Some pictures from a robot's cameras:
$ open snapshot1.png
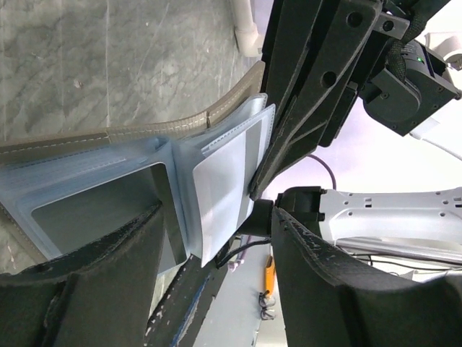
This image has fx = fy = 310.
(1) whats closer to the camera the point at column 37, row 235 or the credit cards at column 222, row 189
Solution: the point at column 37, row 235
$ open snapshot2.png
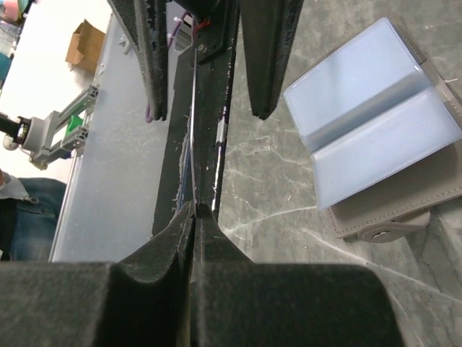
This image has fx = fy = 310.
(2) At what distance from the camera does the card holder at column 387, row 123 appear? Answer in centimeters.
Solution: 22.0 centimetres
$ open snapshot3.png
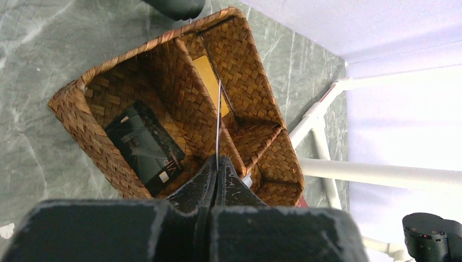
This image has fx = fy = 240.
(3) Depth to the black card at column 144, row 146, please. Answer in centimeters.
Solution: 24.8 centimetres
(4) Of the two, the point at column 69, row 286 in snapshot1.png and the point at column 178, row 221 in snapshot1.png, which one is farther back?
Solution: the point at column 178, row 221 in snapshot1.png
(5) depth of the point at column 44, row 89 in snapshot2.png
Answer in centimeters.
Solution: 241.1 centimetres
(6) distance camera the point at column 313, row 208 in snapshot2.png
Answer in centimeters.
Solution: 26.5 centimetres
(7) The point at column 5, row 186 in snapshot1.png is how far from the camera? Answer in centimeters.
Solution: 11.6 centimetres
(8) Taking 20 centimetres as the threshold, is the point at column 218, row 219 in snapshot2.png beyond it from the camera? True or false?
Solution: true
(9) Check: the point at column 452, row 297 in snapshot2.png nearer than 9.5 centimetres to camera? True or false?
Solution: false
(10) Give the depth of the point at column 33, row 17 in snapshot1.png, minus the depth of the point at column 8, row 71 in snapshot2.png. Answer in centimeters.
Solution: -210.8 centimetres
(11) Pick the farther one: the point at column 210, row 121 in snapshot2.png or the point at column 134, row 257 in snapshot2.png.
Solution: the point at column 210, row 121 in snapshot2.png
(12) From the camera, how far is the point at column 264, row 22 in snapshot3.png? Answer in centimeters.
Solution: 41.8 centimetres
